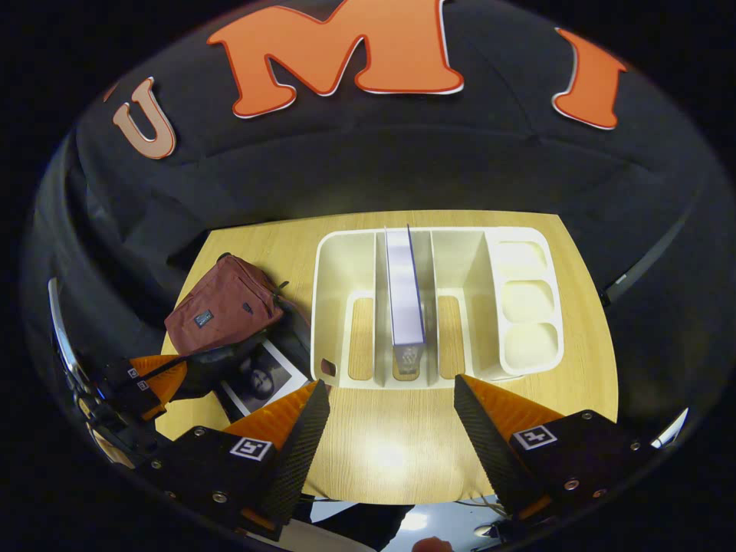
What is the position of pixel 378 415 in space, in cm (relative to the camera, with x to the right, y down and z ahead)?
(1.5, 27.4, 36.2)

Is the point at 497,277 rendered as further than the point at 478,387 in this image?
Yes

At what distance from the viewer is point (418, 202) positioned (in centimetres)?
56.1

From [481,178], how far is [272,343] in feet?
1.874

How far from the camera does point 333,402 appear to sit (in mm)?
389

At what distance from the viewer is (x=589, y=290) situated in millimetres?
423

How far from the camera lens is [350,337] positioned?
0.443m

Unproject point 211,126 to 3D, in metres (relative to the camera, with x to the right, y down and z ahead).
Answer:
(-0.308, -0.331, 0.318)

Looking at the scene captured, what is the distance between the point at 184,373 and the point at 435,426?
1.345 ft

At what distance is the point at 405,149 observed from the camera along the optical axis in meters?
0.397

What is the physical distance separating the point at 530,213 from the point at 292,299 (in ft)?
2.211

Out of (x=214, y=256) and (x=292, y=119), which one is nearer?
(x=292, y=119)

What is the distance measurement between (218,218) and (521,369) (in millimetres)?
826

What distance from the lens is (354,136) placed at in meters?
0.373

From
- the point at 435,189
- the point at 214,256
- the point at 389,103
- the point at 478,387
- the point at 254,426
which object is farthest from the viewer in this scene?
the point at 214,256

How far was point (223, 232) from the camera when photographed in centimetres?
70.8

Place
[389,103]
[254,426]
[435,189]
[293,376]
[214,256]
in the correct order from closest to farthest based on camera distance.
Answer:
1. [254,426]
2. [389,103]
3. [293,376]
4. [435,189]
5. [214,256]

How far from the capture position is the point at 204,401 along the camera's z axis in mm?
396

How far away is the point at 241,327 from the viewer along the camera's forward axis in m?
0.423

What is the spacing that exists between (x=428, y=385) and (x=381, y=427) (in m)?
0.120

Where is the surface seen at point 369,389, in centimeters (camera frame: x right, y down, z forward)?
(0.0, 22.6, 39.3)

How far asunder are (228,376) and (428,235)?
1.532 ft
